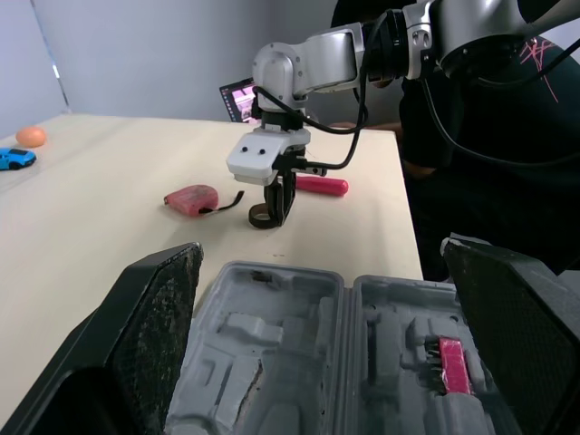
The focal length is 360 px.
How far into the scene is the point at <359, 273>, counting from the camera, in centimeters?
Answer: 36.5 cm from the camera.
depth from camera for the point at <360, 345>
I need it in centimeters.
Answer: That's 27.5 cm.
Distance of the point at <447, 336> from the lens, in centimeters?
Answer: It's roughly 28.2 cm from the lens.
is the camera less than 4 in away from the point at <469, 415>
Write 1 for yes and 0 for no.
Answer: 0
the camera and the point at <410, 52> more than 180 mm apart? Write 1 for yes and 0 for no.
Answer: 1
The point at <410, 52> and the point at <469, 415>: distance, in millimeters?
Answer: About 287 mm.
